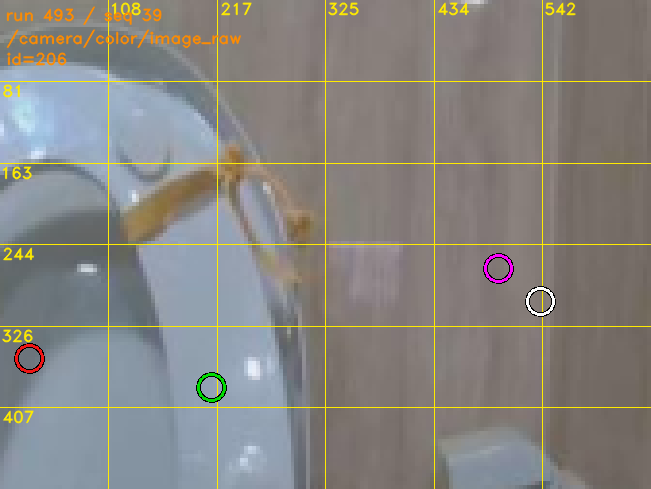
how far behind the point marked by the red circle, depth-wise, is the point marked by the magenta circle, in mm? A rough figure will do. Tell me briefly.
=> Roughly 256 mm.
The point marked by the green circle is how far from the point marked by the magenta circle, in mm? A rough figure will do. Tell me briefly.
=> 465 mm or so.
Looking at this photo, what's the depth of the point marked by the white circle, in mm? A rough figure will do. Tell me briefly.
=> About 852 mm.
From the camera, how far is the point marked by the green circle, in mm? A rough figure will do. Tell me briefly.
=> About 503 mm.
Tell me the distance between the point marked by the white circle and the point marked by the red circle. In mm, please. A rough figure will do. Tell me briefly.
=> Close to 561 mm.
